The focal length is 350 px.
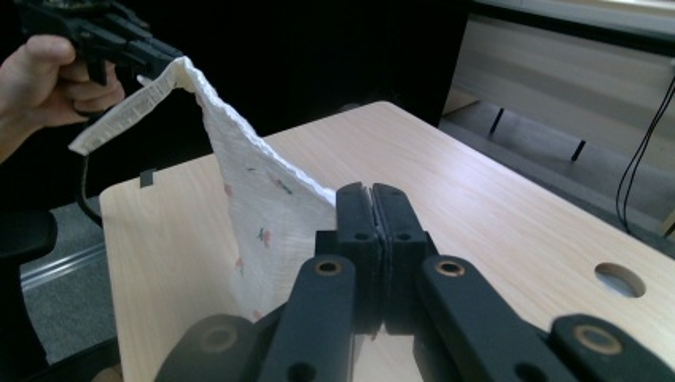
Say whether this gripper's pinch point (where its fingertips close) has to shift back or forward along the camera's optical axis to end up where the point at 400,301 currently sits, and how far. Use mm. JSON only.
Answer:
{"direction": "back", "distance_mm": 36}

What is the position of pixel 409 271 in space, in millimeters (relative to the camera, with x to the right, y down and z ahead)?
(16, 18, 77)

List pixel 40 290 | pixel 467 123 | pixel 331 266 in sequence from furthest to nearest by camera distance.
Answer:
pixel 467 123, pixel 40 290, pixel 331 266

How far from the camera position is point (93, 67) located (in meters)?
0.278

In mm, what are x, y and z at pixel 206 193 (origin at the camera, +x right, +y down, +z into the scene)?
(-213, 5, 564)

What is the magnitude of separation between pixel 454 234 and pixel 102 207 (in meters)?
0.539

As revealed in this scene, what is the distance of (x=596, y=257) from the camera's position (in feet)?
1.415

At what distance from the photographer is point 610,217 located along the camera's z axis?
52.95 inches

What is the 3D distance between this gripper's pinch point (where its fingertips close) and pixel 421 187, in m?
0.458

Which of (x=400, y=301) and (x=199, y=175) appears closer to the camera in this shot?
(x=400, y=301)

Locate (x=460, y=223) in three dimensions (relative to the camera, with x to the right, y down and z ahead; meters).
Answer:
(0.174, 0.047, 0.487)

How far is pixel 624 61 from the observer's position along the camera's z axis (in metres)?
1.135

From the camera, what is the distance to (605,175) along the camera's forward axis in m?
1.542

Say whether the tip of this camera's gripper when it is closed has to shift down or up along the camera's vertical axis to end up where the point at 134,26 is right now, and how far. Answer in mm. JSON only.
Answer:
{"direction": "up", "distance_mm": 147}

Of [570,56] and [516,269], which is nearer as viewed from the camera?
[516,269]

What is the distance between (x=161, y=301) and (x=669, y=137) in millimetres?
1517

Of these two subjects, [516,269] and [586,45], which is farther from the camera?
[586,45]

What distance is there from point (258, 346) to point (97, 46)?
297 mm

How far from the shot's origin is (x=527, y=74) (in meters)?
1.404

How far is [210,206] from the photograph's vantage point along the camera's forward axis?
1.772 feet

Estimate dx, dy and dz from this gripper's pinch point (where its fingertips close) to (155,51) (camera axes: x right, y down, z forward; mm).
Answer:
(-150, -114, 154)

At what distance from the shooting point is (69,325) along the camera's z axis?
1121 millimetres

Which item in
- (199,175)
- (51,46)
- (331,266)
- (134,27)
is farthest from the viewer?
(199,175)

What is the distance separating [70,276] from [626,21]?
6.926 ft

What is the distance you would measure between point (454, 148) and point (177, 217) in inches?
19.13

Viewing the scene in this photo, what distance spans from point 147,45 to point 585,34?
1.382 m

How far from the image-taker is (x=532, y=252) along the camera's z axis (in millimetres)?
441
